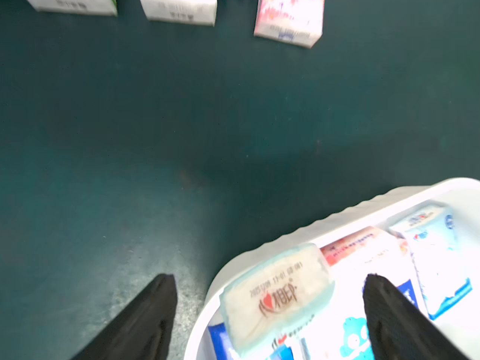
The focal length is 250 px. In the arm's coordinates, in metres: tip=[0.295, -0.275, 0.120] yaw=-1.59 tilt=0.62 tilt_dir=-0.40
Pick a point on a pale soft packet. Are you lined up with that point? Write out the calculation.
Pale soft packet: pixel (278, 295)
Spot straight below the gripper: (236, 230)
Error right in the picture: about 0.011 m
Error up in the picture: about -0.015 m
Picture right, in the arm's axes = (cos(yaw), sin(yaw)) = (cos(-1.59), sin(-1.59)) = (-0.019, -1.000)
Picture up, in the arm's axes = (-sin(yaw), cos(yaw)) = (1.000, -0.019)
Move = error right * picture right + error up * picture up = 0.011 * (-0.019, -1.000) + (-0.015) * (1.000, -0.019) = (-0.015, -0.011) m
New position = tip + move = (0.295, -0.275) + (-0.015, -0.011) = (0.280, -0.286) m
Distance to move = sqrt((-0.015)^2 + (-0.011)^2) = 0.019 m
Lined up (within 0.02 m)? 0.019 < 0.02, so yes
